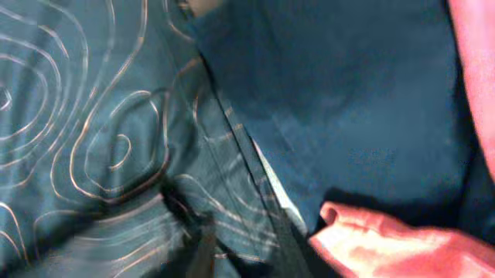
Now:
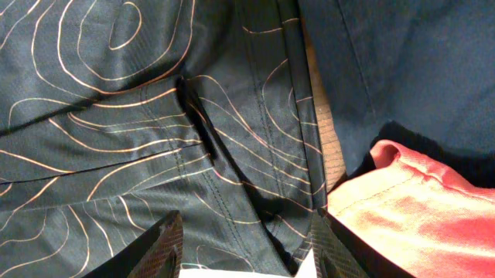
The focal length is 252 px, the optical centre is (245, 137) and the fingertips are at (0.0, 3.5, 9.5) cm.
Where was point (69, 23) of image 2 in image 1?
[78, 153]
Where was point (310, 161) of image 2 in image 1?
[277, 228]
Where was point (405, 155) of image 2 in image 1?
[343, 215]
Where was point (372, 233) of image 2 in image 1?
out of view
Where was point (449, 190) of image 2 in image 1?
[385, 237]
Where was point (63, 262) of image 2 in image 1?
out of view
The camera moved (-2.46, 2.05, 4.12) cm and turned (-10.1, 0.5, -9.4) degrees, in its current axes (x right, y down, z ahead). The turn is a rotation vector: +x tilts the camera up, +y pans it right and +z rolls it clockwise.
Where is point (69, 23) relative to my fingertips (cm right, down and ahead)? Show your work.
Match in image 1: (78, 153)
Lens distortion: small
Corrected for the turn = (78, 153) rotated by (10.1, -0.5, 9.4) degrees = (76, 80)
Shift in y = 80 − 23 = 57 px
Pixels from centre = 80 − 137 = -57 px
Depth = (focal length × move down − pixels from centre × move ahead) ÷ shift = (252 × 2.05 − (-57) × 4.12) ÷ 57 = (516.6 − (-234.84)) ÷ 57 = 751.44 ÷ 57 = 13.2 cm
Right of the camera ≈ -9.3 cm
Down from the camera ≈ -6.1 cm
From the fingertips = (right, down, depth) − fingertips = (-9.3, -6.1, 13.2) − (0.0, 3.5, 9.5) = (-9.3, -9.6, 3.7) cm
Between the fingers? no
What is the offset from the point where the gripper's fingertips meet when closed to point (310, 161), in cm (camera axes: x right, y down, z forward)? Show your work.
Match in image 1: (277, 228)
Lens distortion: small
Corrected for the turn = (277, 228) rotated by (10.1, -0.5, 9.4) degrees = (262, 184)
Shift in x = 262 − 310 = -48 px
Pixels from centre = 262 − 245 = 17 px
Depth = (focal length × move right − pixels from centre × move ahead) ÷ shift = (252 × (-2.46) − 17 × 4.12) ÷ (-48) = (-619.92 − 70.04) ÷ (-48) = -689.96 ÷ (-48) = 14.4 cm
Right of the camera = (x − centre x) × depth ÷ focal length = (310 − 245) × 14.4 ÷ 252 = 3.7 cm
Down from the camera = (y − centre y) × depth ÷ focal length = (161 − 137) × 14.4 ÷ 252 = 1.4 cm
From the fingertips = (right, down, depth) − fingertips = (3.7, 1.4, 14.4) − (0.0, 3.5, 9.5) = (3.7, -2.1, 4.9) cm
Between the fingers? no
